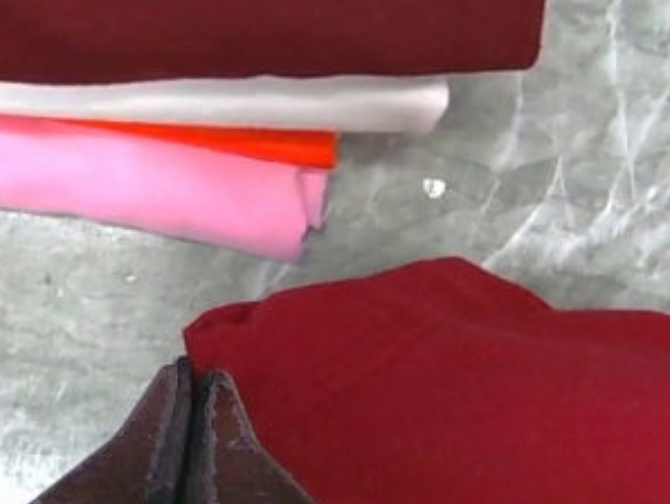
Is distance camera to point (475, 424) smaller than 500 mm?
Yes.

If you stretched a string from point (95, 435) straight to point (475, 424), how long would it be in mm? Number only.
120

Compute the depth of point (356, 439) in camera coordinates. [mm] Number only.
269

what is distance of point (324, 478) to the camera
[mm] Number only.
270

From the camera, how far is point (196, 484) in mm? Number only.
93

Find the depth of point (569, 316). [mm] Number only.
291

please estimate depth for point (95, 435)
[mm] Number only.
277

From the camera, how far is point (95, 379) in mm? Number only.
277

